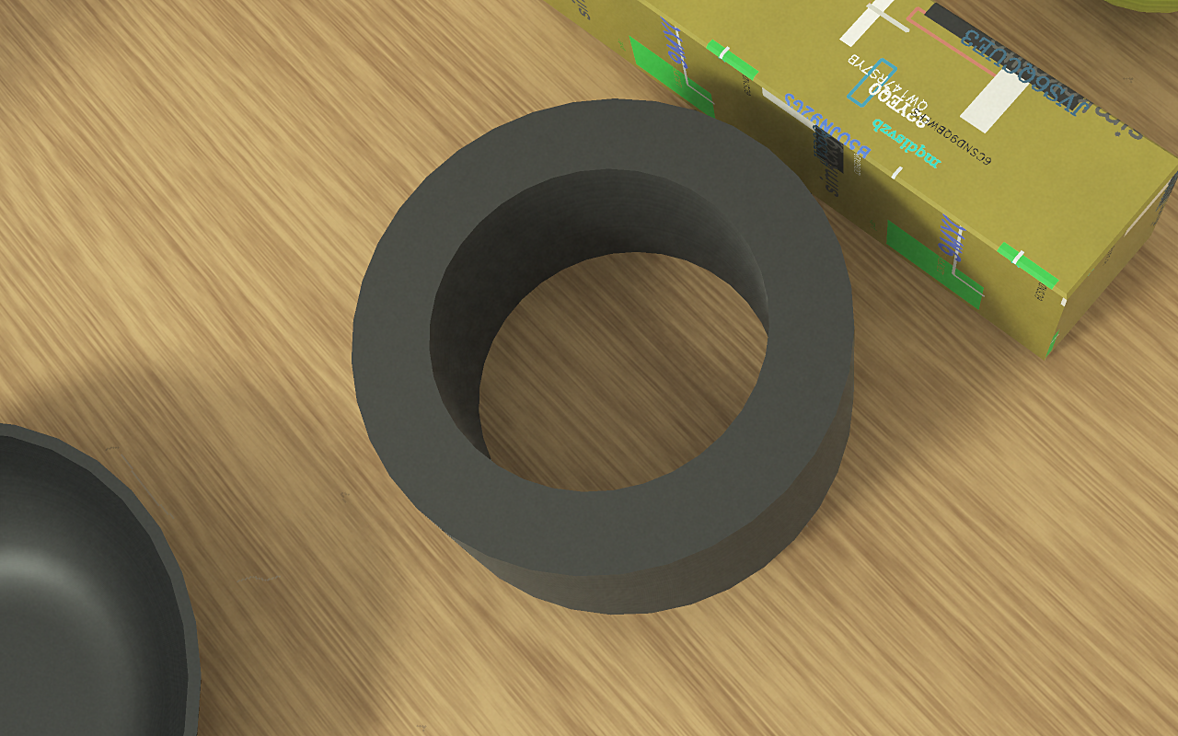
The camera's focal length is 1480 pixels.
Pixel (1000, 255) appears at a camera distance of 326 millimetres.
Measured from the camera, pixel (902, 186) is 335 millimetres away.
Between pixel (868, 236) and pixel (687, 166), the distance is 63 millimetres.
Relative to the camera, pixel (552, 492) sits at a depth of 317 millimetres.
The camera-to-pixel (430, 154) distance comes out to 404 millimetres.
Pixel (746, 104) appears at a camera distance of 364 millimetres.
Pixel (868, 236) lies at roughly 375 millimetres from the camera.
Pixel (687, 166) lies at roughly 336 millimetres from the camera.
